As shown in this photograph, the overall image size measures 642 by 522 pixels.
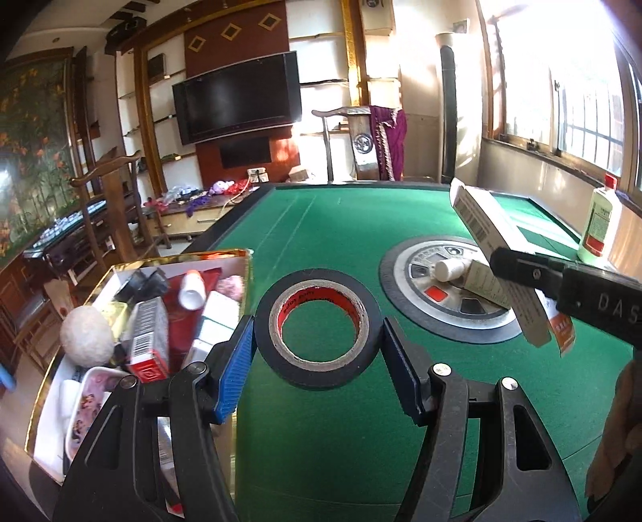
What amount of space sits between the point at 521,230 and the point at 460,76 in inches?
65.90

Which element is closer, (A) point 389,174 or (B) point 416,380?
(B) point 416,380

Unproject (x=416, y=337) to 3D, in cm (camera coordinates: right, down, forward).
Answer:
(9.7, 7.5, 22.4)

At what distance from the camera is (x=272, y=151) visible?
83.85 inches

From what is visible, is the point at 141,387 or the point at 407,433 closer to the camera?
the point at 141,387

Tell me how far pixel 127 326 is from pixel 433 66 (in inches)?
94.81

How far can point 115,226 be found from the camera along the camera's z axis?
0.817m

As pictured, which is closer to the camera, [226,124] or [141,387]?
[141,387]

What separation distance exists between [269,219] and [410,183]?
16.25 inches

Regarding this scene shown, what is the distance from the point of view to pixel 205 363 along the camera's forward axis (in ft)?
0.248

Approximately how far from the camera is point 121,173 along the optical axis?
6.952 feet

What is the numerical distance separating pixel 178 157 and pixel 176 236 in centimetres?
86.8

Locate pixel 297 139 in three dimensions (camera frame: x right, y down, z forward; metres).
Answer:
(-0.192, -1.127, 2.072)

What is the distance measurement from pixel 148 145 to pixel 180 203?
2.744ft

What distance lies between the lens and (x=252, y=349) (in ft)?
0.345

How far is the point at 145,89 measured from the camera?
1.672 metres

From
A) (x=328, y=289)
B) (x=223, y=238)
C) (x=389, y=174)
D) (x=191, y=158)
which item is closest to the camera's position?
(x=328, y=289)

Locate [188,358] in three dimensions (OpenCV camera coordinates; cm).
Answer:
(-9.4, 7.0, 15.3)

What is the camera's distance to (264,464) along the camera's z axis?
0.131 metres

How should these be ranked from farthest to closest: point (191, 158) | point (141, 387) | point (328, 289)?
point (191, 158)
point (328, 289)
point (141, 387)

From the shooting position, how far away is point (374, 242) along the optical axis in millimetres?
390

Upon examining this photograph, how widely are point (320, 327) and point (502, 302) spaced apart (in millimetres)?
217

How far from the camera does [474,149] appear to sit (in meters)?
1.511
